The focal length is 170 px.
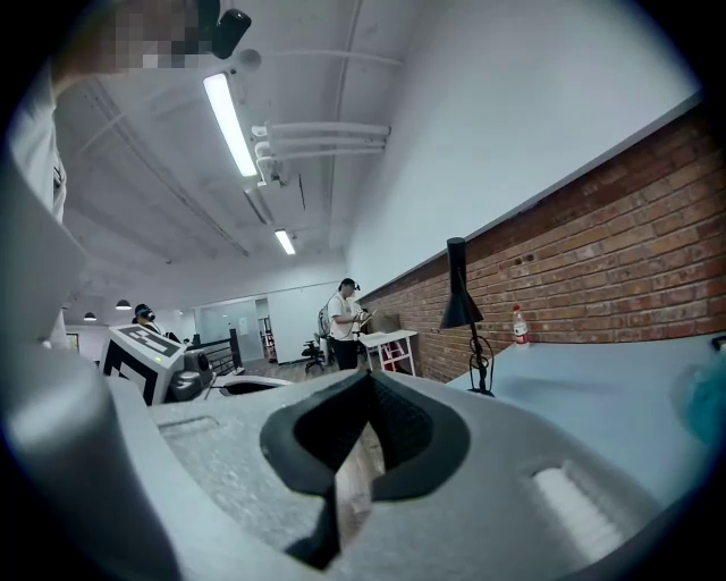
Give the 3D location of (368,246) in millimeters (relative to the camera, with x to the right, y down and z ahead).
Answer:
(28, -642, 2673)

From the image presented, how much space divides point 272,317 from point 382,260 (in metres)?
3.741

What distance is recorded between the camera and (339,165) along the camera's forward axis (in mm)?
2017

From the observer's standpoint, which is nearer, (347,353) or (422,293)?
(422,293)

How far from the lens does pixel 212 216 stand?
8.121ft

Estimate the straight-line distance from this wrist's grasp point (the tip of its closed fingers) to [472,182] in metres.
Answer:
1.069

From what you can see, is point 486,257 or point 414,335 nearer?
point 486,257

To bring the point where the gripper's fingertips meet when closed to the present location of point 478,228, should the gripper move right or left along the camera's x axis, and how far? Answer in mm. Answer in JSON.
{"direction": "right", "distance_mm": 612}

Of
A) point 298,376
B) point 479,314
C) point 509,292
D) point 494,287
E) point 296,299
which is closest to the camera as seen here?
point 479,314

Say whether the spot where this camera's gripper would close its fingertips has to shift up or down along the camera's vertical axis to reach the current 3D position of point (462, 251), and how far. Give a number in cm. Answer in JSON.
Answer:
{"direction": "up", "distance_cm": 14.2}

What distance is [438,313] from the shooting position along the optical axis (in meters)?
1.493

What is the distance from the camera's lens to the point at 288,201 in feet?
6.926

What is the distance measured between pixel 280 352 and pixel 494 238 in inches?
201.69

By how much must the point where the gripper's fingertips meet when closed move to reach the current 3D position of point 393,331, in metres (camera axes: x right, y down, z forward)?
(0.377, 0.566, 2.202)

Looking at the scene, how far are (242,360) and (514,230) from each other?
6302 millimetres

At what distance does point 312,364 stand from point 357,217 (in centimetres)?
332.6

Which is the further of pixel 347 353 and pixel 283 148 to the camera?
pixel 347 353

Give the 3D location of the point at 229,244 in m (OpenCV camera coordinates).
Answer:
(-3.542, -1.107, 3.690)

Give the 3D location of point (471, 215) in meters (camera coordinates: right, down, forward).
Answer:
(0.583, -0.401, 0.825)

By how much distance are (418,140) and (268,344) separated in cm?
575.4

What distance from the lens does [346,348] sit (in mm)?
2206

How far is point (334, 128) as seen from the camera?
3.981 feet

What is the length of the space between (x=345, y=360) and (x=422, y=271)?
1.531 m

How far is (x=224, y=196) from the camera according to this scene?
2.178 meters

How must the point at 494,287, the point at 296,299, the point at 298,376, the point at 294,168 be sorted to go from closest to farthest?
the point at 494,287
the point at 294,168
the point at 298,376
the point at 296,299

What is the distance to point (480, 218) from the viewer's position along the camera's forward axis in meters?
0.775

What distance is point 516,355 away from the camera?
2.070 ft
